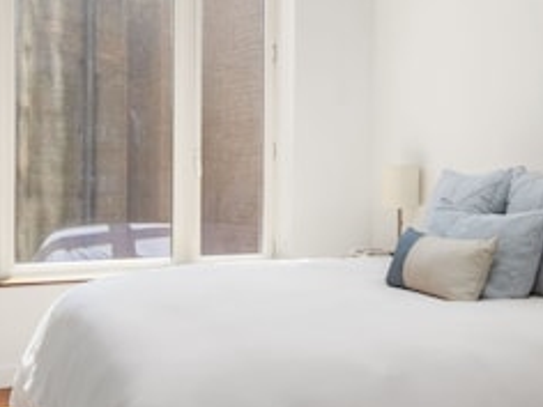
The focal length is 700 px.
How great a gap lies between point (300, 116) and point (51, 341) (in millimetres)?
2356

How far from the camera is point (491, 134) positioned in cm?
340

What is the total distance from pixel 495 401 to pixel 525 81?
202 centimetres

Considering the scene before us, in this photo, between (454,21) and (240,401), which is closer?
(240,401)

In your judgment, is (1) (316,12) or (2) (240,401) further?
(1) (316,12)

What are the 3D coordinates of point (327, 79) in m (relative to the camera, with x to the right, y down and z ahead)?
(0.36, -0.77, 4.30)

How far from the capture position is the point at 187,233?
4245mm

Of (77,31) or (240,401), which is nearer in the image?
(240,401)

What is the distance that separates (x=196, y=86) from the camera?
13.8 ft

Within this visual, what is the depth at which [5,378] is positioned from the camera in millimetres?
3708

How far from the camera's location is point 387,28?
425cm

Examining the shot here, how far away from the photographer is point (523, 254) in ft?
7.37

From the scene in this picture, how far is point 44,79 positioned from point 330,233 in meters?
1.86

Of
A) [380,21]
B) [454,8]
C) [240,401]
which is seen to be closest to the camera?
[240,401]

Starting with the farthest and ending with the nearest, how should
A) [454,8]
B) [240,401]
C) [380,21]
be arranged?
1. [380,21]
2. [454,8]
3. [240,401]

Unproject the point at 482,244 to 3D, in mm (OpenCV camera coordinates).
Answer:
(701, 135, 2250)

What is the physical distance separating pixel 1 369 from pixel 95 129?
4.40 ft

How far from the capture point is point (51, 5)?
393 centimetres

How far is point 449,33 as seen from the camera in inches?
146

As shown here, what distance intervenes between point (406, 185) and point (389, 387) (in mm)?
2398

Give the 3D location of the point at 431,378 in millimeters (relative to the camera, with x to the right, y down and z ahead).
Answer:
(365, 393, 1553)

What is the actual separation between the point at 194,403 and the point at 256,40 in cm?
337

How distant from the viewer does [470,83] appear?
11.6ft
